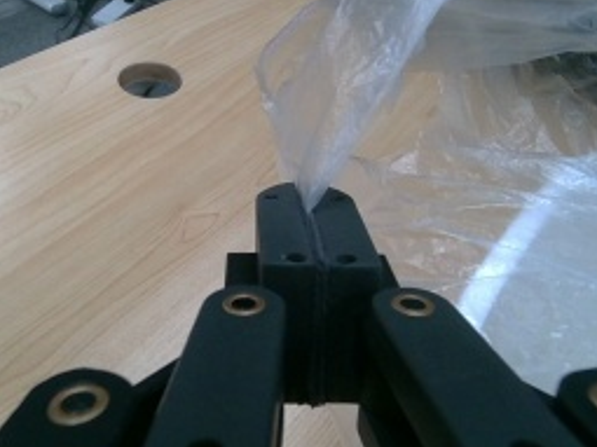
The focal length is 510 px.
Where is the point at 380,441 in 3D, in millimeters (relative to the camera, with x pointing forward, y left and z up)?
(76, -12, -33)

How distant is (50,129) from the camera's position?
0.338m

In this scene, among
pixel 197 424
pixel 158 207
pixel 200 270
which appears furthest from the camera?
pixel 158 207

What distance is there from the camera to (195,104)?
1.264 feet

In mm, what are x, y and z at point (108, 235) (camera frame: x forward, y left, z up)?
(288, 110, -7)

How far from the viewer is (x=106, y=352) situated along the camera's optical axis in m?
0.240

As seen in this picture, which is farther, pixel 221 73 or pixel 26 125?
pixel 221 73

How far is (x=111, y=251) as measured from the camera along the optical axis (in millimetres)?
280

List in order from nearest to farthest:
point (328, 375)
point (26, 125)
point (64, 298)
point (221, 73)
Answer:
point (328, 375)
point (64, 298)
point (26, 125)
point (221, 73)

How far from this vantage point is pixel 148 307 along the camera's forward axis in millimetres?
261

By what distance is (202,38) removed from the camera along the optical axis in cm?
45.1

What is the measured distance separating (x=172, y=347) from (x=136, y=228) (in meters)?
0.082

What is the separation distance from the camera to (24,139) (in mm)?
327

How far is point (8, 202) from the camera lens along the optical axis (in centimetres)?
29.0

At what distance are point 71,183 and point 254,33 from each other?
0.242 meters

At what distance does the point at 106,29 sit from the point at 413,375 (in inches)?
17.80

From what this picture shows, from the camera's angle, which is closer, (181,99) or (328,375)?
(328,375)

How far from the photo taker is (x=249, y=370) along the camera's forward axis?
0.064 m

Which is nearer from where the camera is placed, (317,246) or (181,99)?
(317,246)

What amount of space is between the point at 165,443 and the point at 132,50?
0.422m

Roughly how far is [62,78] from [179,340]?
0.796 feet

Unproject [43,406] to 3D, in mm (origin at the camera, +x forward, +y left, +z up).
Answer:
(57, 30, -22)

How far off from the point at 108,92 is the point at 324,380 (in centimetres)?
34.5
